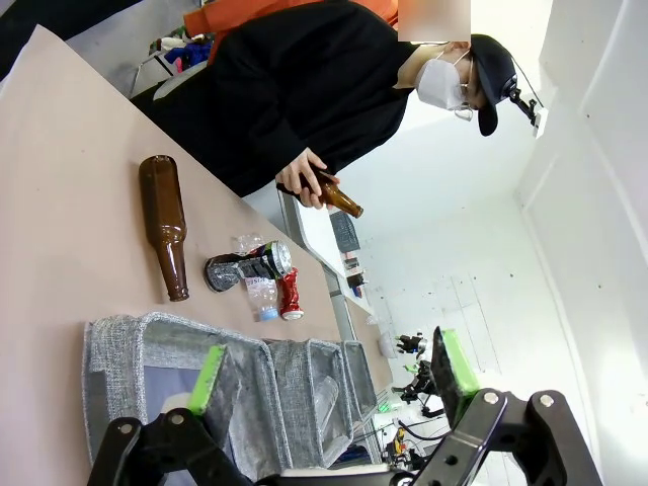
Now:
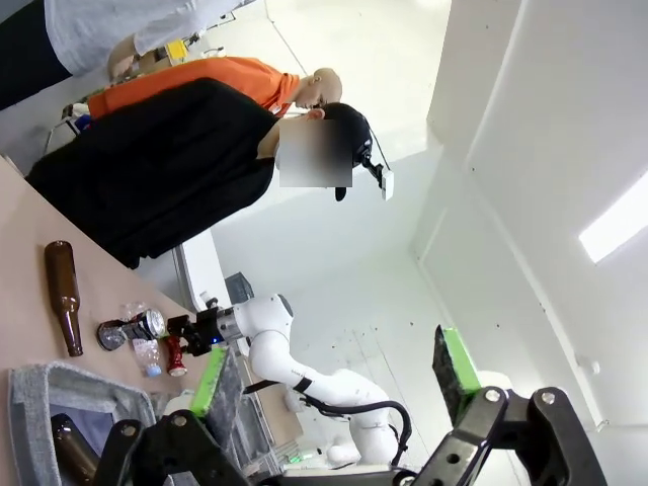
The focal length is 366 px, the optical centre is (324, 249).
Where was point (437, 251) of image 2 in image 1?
[544, 201]
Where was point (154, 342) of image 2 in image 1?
[272, 281]
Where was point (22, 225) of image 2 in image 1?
[111, 138]
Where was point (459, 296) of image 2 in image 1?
[562, 250]
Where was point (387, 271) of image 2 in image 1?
[489, 218]
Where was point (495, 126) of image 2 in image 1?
[614, 71]
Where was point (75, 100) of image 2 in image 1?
[163, 34]
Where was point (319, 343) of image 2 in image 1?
[415, 288]
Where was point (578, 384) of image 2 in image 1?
out of view
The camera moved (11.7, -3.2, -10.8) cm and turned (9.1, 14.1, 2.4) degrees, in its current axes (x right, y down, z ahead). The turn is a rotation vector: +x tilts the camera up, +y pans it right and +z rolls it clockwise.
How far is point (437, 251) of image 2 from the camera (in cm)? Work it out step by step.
In image 1: (544, 201)
Lens distortion: too large to triangulate
Estimated depth: about 344.9 cm
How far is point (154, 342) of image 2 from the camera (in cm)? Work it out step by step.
In image 1: (272, 281)
Lens distortion: too large to triangulate
Estimated depth: about 73.9 cm
